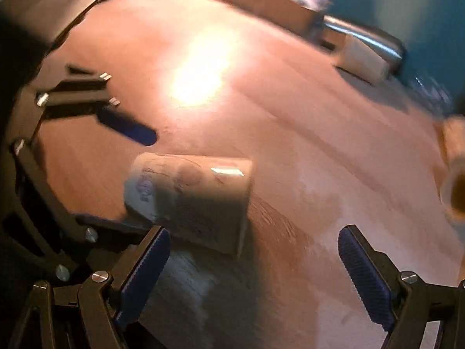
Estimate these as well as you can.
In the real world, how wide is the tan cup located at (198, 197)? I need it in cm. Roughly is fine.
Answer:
I'd put it at 5 cm.
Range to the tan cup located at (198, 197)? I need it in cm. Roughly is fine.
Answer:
14 cm.
